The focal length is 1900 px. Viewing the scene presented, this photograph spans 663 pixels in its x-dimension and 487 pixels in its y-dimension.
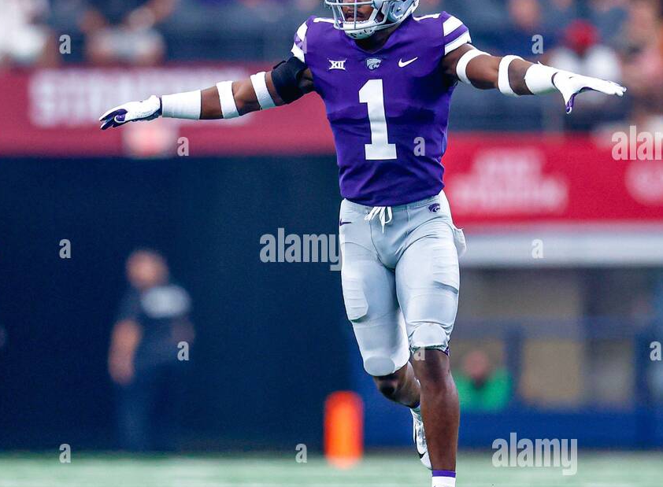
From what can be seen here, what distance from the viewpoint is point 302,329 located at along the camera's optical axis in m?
17.0

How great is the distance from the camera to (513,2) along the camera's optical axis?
17.3 metres

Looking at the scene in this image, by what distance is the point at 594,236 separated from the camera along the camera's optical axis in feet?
55.0

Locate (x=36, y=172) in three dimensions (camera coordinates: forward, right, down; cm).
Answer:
(1701, -265, -64)

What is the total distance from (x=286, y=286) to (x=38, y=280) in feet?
7.31

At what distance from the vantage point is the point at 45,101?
16.1 m

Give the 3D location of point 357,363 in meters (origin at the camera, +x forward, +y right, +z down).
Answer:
(16.67, 0.23, 1.06)

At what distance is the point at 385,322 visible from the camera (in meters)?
7.96

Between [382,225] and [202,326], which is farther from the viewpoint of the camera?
[202,326]

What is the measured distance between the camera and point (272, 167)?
1706 centimetres

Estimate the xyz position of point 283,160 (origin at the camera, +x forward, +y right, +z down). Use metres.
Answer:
(17.03, -0.43, -0.74)

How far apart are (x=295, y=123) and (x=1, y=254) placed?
3013 millimetres

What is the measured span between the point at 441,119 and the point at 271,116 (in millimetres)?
8607

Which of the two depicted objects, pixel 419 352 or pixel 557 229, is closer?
pixel 419 352

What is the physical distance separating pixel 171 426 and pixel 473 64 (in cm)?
916

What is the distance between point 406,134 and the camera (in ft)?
25.1

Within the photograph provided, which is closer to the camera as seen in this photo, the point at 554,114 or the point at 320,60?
the point at 320,60

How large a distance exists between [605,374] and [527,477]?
16.0 ft

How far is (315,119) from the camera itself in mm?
16200

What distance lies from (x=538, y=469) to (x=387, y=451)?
10.0 feet

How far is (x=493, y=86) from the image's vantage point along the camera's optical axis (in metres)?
7.44
